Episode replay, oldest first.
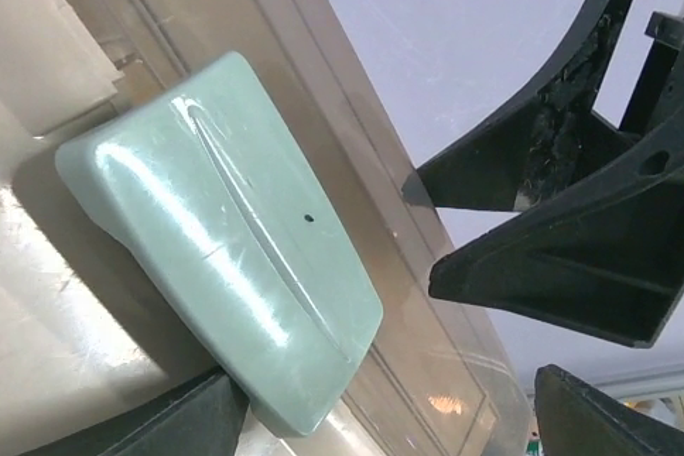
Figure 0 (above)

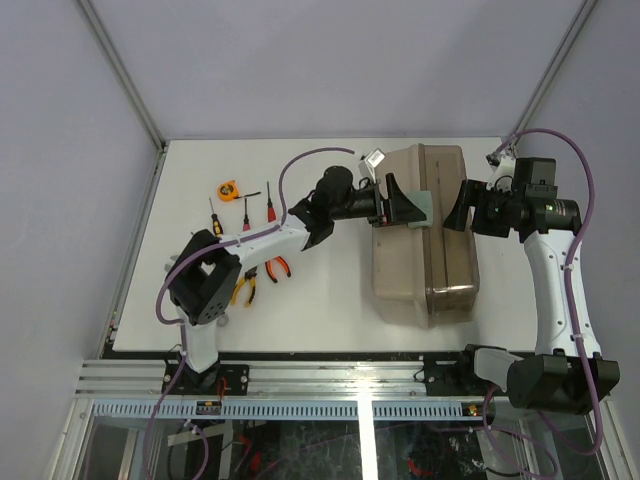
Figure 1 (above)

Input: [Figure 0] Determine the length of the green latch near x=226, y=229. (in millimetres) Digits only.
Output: 84
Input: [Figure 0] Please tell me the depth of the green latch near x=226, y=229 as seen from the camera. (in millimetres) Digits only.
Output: 121
